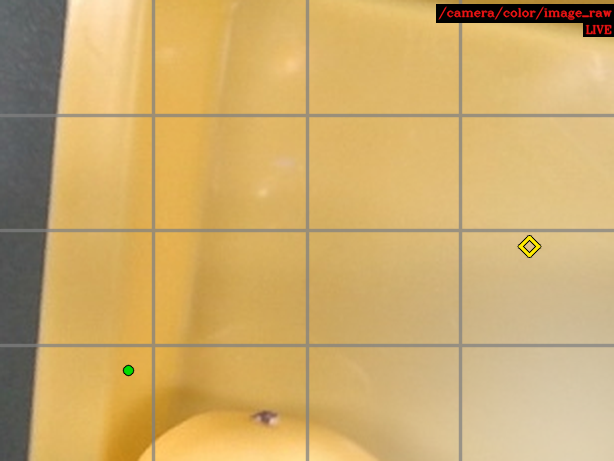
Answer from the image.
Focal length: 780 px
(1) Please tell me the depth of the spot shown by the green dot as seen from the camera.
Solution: 0.153 metres.
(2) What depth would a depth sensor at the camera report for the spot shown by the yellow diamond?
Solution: 0.171 metres.
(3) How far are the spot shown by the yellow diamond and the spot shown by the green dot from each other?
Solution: 0.090 metres.
